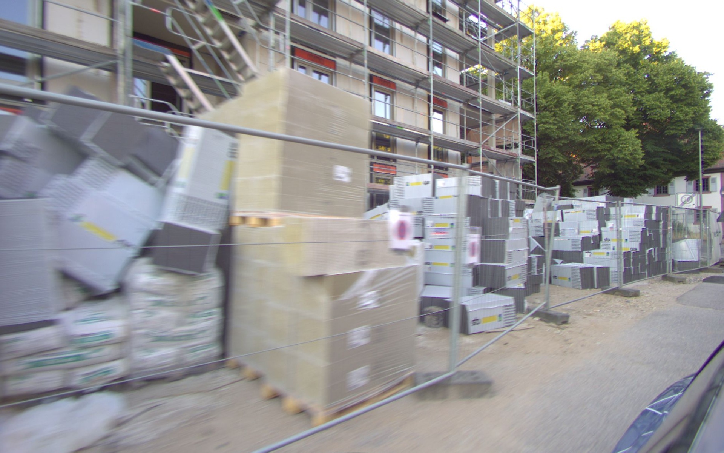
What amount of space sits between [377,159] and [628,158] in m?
22.7

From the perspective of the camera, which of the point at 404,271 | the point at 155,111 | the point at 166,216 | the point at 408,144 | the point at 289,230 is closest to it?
the point at 155,111

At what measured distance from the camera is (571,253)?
425 inches

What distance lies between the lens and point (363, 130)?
13.8 feet

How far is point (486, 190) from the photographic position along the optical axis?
7.30 metres

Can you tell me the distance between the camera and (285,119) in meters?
3.42

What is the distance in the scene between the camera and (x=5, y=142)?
3757mm

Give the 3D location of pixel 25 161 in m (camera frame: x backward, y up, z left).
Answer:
(-3.92, 0.61, 3.47)

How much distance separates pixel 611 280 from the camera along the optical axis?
9.50m

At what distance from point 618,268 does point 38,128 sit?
11964mm

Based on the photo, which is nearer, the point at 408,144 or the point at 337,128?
the point at 337,128

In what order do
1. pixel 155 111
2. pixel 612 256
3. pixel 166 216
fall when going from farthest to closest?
pixel 612 256
pixel 166 216
pixel 155 111

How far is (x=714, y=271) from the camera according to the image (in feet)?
37.5

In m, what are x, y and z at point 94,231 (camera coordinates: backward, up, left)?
(-3.84, -0.09, 2.70)

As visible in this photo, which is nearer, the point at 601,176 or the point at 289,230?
the point at 289,230

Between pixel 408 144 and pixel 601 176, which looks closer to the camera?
pixel 408 144

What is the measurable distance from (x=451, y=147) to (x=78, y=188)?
13457 mm

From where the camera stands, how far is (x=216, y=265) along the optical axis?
4126mm

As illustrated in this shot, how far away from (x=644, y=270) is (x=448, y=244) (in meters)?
7.03

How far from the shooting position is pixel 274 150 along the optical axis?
3508 mm

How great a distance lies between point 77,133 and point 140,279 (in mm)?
1882

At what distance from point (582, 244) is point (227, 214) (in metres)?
10.1

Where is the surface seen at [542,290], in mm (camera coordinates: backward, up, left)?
(-8528, -1487, -4224)
